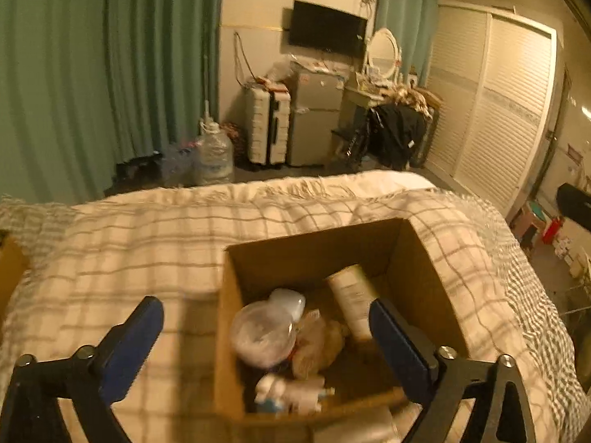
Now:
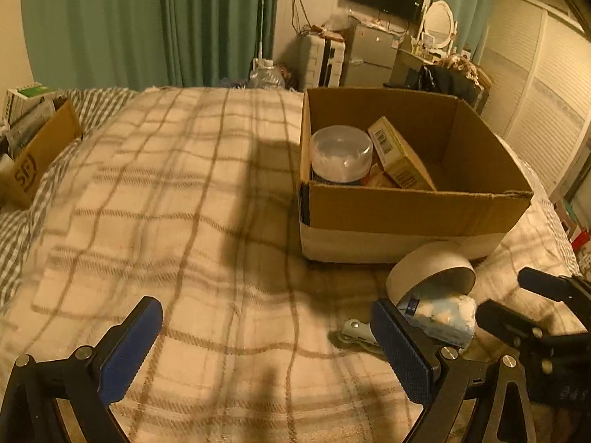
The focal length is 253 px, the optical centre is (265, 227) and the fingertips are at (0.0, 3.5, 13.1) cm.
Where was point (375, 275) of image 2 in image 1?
[310, 428]
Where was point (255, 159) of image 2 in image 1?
[186, 327]
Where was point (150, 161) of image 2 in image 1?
[92, 340]
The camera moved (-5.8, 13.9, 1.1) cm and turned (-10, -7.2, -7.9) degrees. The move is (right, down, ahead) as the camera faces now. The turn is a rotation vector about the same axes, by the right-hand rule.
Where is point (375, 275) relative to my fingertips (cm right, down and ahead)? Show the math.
Match in image 1: (310, 428)
Lens distortion: too large to triangulate
Estimated depth ≈ 22.5 cm
Right of the camera ≈ 10.6 cm
Down from the camera ≈ 4.6 cm
From the fingertips = (right, down, depth) − fingertips = (10.6, 4.6, 22.5) − (0.0, 3.5, 13.1) = (10.6, 1.1, 9.4) cm
If I closed now, would that point be between the fingertips? no
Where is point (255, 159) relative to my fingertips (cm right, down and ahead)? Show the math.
Match in image 1: (186, 327)
Lens distortion: too large to triangulate
Estimated depth ≈ 29.0 cm
Right of the camera ≈ -1.2 cm
Down from the camera ≈ -8.1 cm
From the fingertips = (right, down, depth) − fingertips = (-1.2, -8.1, 29.0) − (0.0, 3.5, 13.1) = (-1.2, -11.6, 15.9) cm
If I closed now, would that point be between the fingertips? no
